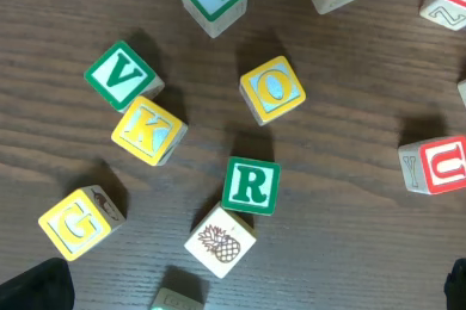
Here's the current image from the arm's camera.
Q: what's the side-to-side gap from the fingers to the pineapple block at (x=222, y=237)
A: left by 0.7 in
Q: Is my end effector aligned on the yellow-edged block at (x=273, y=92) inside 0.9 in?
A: yes
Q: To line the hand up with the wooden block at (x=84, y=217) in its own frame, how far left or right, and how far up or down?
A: left by 3.7 in, down by 2.3 in
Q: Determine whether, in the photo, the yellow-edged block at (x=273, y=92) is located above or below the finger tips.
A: above
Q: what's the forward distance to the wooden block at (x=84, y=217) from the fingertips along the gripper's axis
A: approx. 4.1 in
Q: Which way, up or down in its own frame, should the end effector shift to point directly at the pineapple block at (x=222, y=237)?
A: down
